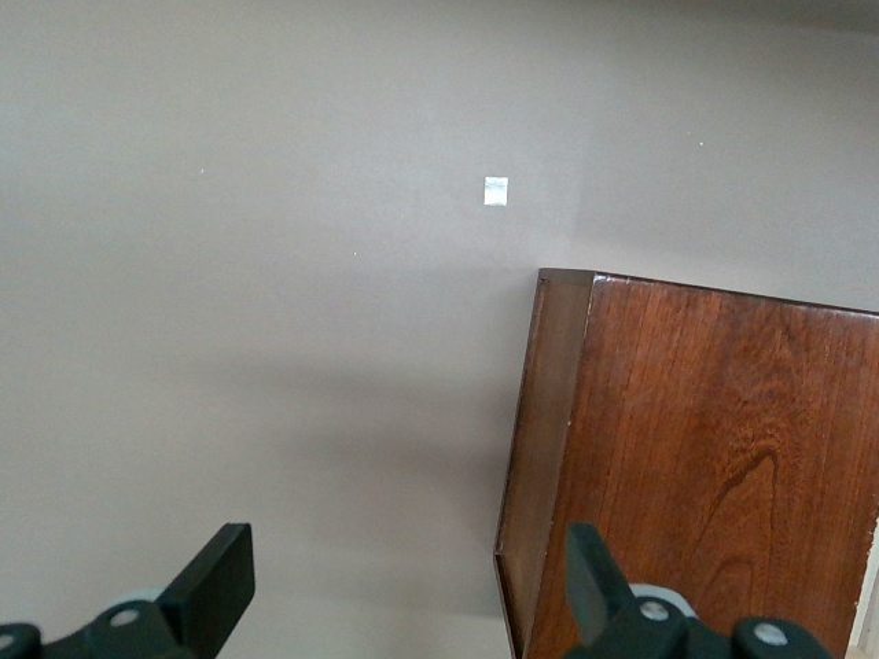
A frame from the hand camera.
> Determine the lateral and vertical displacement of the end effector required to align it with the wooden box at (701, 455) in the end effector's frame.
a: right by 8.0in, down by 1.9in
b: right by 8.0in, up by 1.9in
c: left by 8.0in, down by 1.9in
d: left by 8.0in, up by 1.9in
a
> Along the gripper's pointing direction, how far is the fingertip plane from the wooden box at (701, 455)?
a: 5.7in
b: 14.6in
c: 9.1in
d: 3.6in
c
